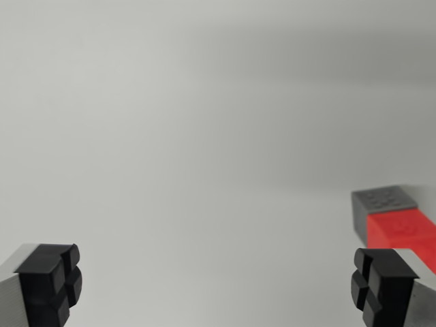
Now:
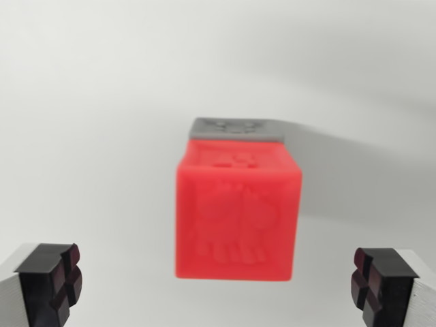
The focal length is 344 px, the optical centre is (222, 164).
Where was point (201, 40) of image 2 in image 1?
[352, 152]
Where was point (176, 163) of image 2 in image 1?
[341, 218]
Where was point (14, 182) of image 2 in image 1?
[249, 243]
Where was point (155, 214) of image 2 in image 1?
[331, 248]
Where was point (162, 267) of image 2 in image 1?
[337, 277]
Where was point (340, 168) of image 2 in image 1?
out of view
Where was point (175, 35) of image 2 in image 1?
[336, 152]
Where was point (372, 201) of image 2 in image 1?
out of view
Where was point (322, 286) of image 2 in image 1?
out of view
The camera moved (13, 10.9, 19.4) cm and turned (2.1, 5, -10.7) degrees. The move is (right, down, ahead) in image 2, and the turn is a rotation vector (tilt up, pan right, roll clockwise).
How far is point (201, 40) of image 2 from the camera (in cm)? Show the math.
Match in image 1: (352, 152)
Lens distortion: small
Corrected for the turn = (352, 152) rotated by (-2.1, -5, 10.7) degrees = (318, 186)
Parallax in y = 186 - 40 = 146 px
Pixels from centre = 186 - 164 = 22 px
Depth = (focal length × move down - pixels from centre × move ahead) / parallax = (344 × 10.9 - 22 × 19.4) / 146 = (3749.6 - 426.8) / 146 = 3322.8 / 146 = 22.8 cm
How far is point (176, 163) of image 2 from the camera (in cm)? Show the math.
Match in image 1: (341, 218)
Lens distortion: small
Corrected for the turn = (341, 218) rotated by (-2.1, -5, 10.7) degrees = (296, 248)
Parallax in x = 296 - 176 = 120 px
Pixels from centre = 296 - 222 = 74 px
Depth = (focal length × move right - pixels from centre × move ahead) / parallax = (344 × 13 - 74 × 19.4) / 120 = (4472 - 1435.6) / 120 = 3036.4 / 120 = 25.3 cm
